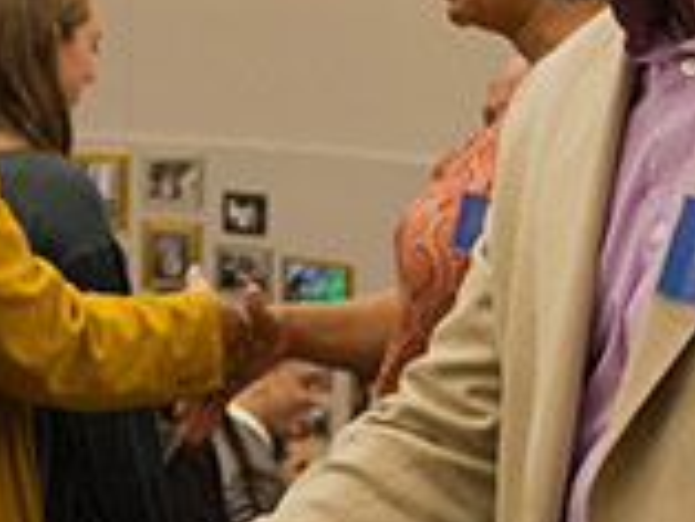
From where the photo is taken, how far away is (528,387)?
1755 mm

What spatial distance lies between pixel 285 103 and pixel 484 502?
15929mm

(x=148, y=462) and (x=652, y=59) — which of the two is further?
(x=148, y=462)

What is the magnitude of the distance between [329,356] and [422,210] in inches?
12.7

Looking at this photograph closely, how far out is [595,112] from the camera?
1754mm

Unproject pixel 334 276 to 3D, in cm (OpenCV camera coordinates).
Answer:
(-9, 10, 1643)

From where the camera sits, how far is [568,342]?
1.67 metres

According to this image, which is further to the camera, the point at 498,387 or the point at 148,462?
the point at 148,462

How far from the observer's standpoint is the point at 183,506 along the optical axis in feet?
12.7

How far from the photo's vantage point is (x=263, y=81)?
17928mm

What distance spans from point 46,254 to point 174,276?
14288mm

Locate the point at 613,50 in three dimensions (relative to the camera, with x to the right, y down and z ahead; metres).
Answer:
(0.20, -0.16, 1.80)

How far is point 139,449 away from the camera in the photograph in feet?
10.7

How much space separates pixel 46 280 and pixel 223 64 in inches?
614

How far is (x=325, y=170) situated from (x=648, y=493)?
630 inches

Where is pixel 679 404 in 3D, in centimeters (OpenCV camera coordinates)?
(21, 9, 153)

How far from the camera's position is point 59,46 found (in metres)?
3.35

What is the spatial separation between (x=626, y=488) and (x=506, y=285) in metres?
0.36

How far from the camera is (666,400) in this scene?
1543 millimetres

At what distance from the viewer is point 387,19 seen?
17.2 m
